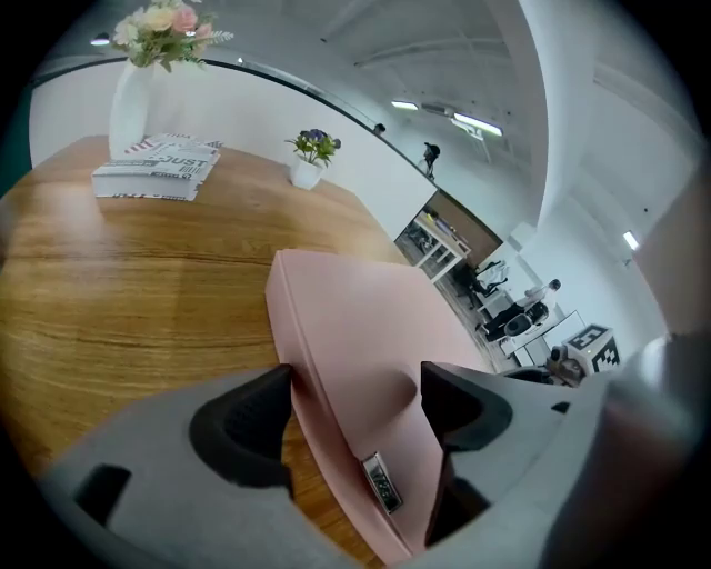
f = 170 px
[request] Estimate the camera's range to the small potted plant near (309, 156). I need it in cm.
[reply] ~33.7 cm
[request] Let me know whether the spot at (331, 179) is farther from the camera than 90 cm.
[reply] No
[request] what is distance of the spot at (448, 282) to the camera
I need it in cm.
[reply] ~316.7 cm
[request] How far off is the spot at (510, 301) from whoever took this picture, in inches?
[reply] ~110.2 in
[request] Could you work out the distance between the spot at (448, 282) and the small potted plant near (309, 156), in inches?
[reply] ~137.3 in
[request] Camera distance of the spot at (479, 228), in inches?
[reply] ~134.6 in
